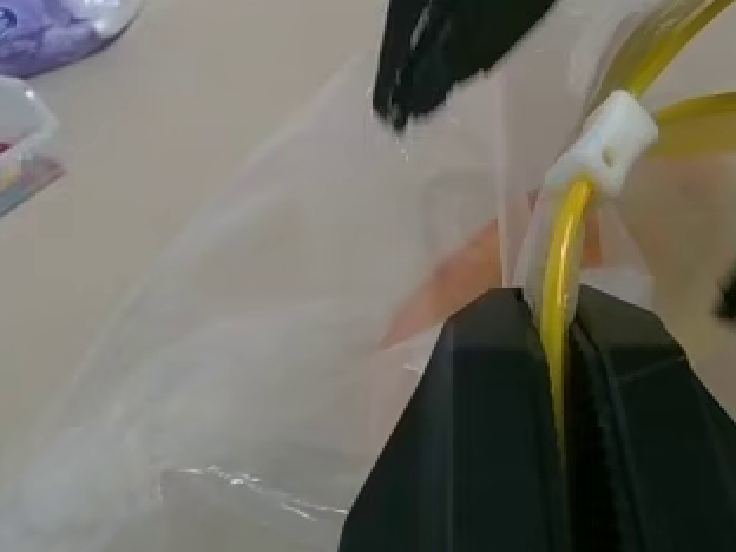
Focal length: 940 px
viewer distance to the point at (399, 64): 116 millimetres
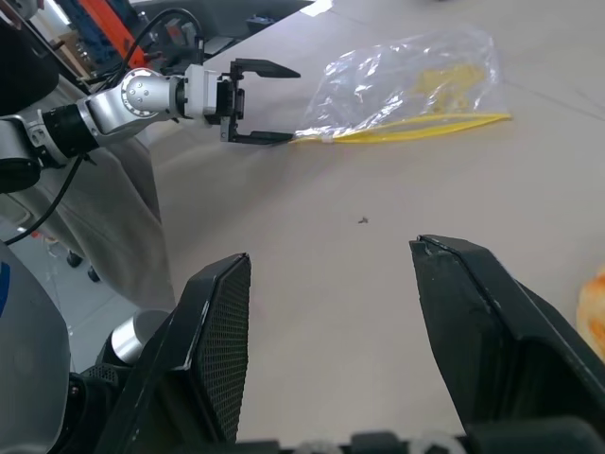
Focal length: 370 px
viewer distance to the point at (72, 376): 374 millimetres
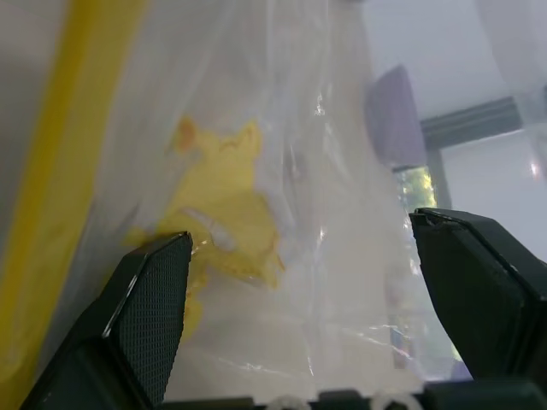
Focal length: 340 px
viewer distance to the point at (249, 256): 128 millimetres
